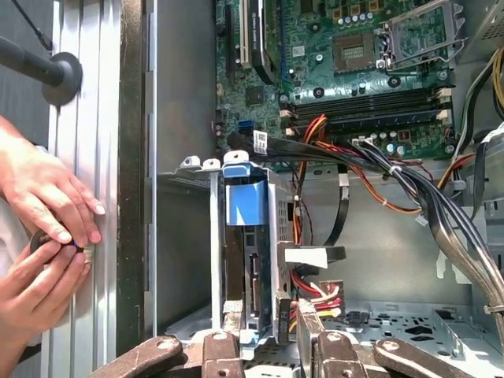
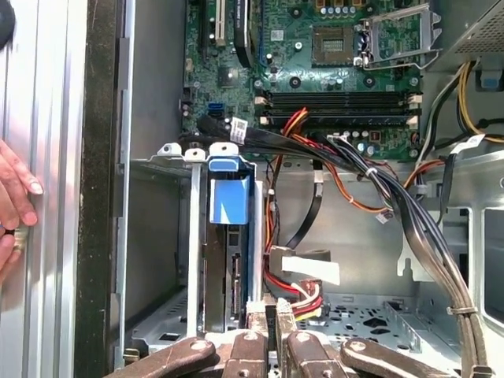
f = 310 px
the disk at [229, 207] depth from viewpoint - 18.7 centimeters
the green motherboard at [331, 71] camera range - 32.0 centimeters
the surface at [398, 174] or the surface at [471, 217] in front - the surface at [471, 217]
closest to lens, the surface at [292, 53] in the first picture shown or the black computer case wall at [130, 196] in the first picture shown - the black computer case wall at [130, 196] in the first picture shown
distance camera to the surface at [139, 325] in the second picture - 21.2 centimeters
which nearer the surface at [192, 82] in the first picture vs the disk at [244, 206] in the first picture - the disk at [244, 206] in the first picture
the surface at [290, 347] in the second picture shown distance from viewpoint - 10.5 centimeters
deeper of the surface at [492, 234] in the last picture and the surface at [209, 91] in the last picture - the surface at [209, 91] in the last picture
